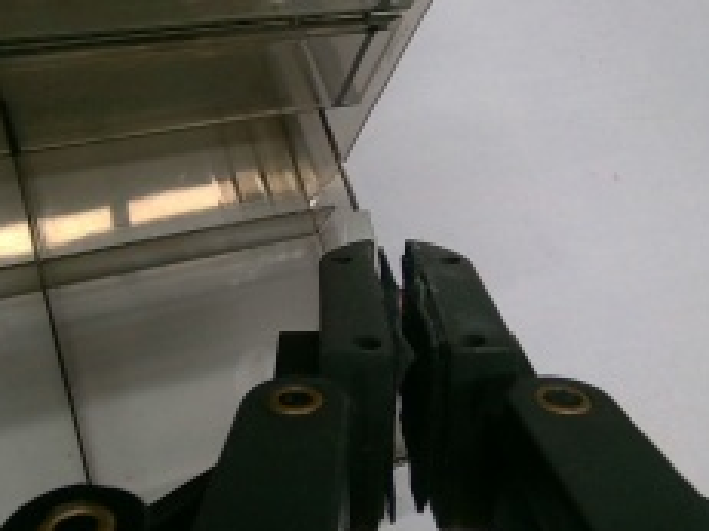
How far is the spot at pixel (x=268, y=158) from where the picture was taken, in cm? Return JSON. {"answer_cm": 19.5}
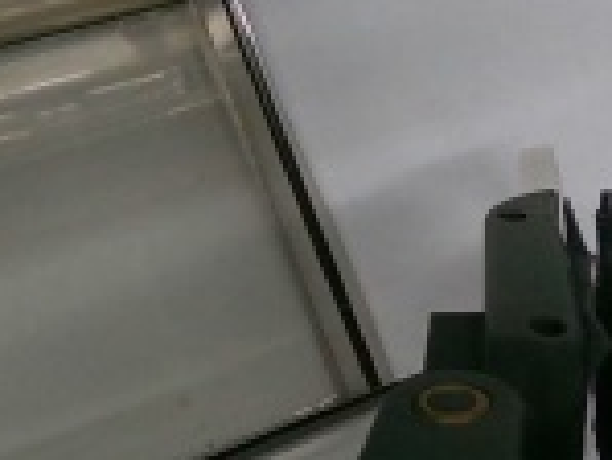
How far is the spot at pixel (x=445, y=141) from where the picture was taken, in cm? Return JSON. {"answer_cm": 14.0}
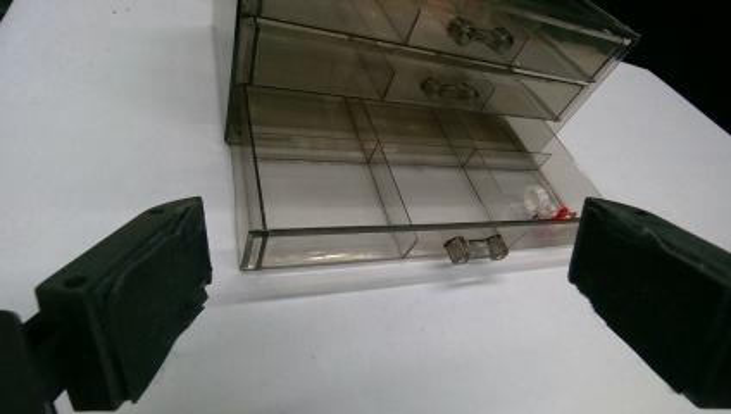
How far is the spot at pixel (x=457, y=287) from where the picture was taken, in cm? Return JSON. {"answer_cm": 19.4}
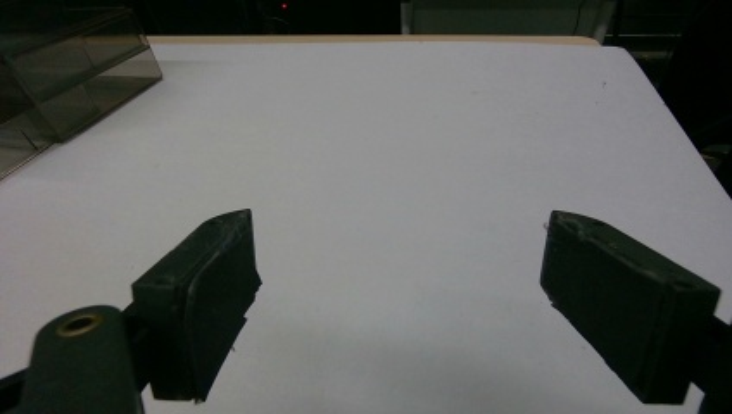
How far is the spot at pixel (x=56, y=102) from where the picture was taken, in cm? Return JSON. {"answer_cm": 29.6}
